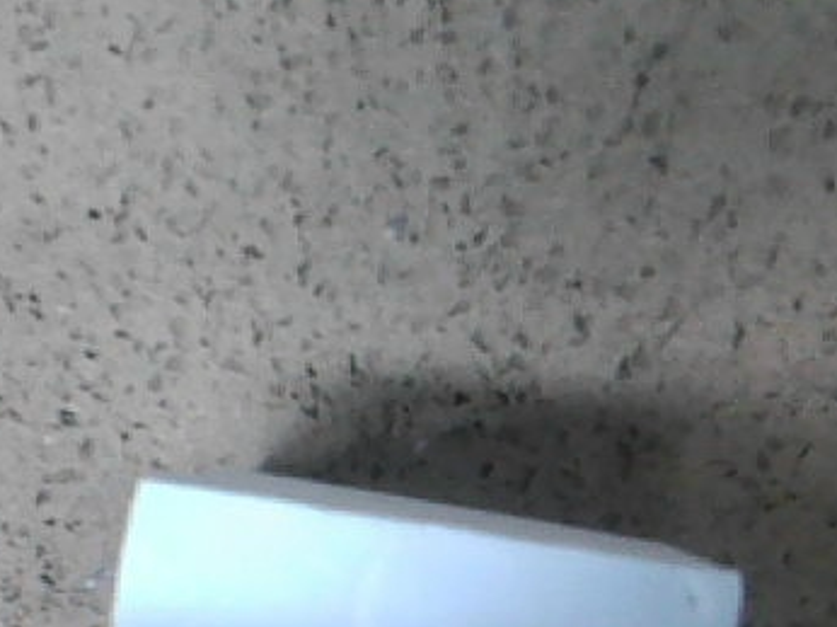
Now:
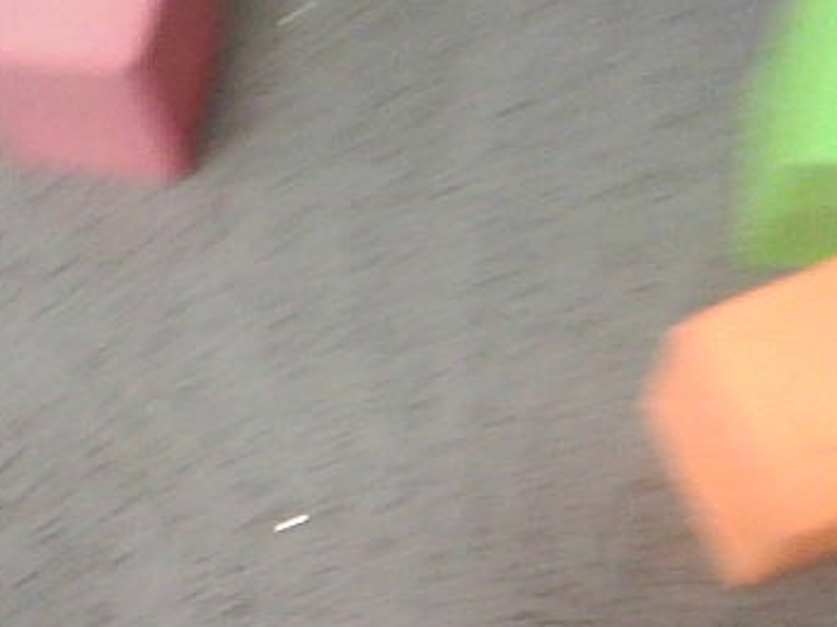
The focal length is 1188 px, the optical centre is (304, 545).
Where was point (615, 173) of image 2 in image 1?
out of view
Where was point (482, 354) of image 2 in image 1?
out of view
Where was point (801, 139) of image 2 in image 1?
out of view
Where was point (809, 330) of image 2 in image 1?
out of view
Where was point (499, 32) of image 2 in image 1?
out of view
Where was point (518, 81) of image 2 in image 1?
out of view
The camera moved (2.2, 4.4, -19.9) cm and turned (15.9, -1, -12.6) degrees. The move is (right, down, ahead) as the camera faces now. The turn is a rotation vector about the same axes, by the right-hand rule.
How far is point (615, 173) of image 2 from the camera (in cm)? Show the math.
In image 1: out of view, so can't triangulate
Estimated depth ≈ 38.0 cm
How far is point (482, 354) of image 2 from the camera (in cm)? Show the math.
In image 1: out of view, so can't triangulate
Estimated depth ≈ 37.3 cm
